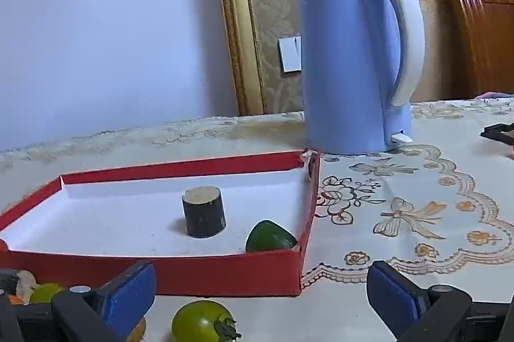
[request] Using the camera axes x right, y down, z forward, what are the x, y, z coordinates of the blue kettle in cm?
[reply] (12.2, -18.8, 44.1)
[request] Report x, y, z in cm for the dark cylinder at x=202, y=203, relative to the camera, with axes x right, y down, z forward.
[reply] (-4.7, 2.5, 32.6)
